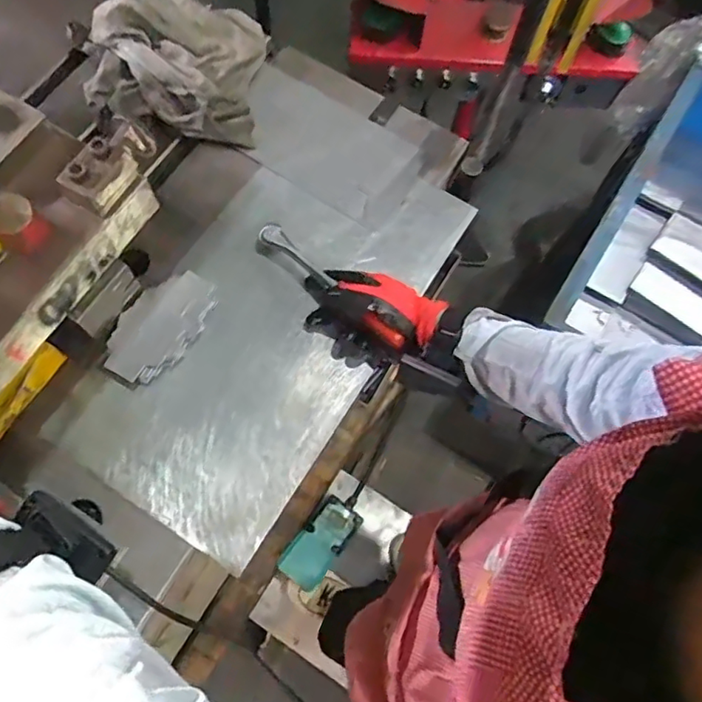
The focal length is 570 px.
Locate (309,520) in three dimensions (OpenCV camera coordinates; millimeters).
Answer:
(-93, 385, 1302)

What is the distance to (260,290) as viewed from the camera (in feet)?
2.227

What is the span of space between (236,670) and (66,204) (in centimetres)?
111.2

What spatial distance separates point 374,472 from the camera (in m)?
1.452

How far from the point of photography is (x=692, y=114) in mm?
1363

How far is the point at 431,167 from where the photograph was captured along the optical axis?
0.755 metres

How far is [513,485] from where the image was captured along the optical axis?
22.87 inches

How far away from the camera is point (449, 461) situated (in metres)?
1.602

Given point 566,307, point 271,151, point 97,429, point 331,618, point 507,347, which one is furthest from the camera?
point 331,618

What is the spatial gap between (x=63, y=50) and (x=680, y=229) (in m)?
1.423

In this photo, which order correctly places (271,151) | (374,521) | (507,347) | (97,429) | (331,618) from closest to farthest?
(507,347) < (97,429) < (271,151) < (331,618) < (374,521)

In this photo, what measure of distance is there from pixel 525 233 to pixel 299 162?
1468mm

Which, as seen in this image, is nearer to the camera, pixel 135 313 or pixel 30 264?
pixel 30 264

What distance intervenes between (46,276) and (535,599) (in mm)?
492

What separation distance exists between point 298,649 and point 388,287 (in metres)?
1.035

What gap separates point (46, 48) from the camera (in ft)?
2.508

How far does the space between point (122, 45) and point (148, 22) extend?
0.046m

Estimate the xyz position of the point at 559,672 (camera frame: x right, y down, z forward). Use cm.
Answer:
(8.6, 13.2, 23.6)

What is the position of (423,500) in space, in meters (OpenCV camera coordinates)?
(0.187, 0.385, 1.476)

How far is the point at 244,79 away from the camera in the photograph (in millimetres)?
738

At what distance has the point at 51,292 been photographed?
1.735ft

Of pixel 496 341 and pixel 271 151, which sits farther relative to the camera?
pixel 271 151

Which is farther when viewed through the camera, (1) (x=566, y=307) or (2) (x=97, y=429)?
(1) (x=566, y=307)
